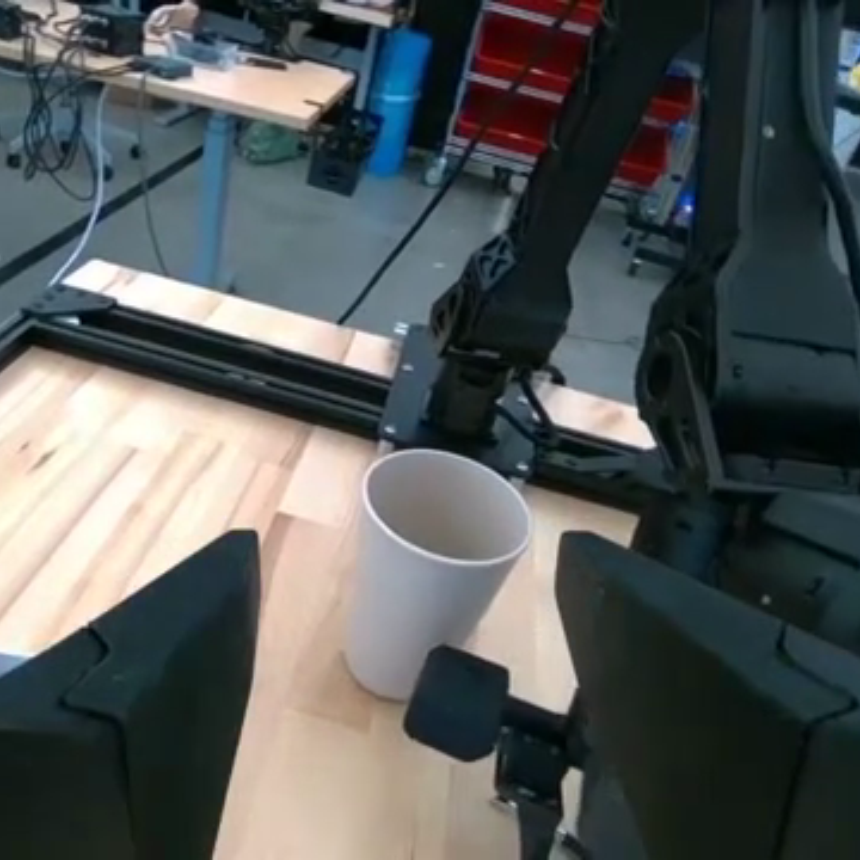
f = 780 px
Q1. Which of the gripper's sides, right or left, faces away from the tall white cup from the wrist camera's view?
1: right
2: left
A1. 2

Q2. From the camera's view, does the tall white cup add to the count of things on the gripper's left side?
1: no
2: yes
A2. 1

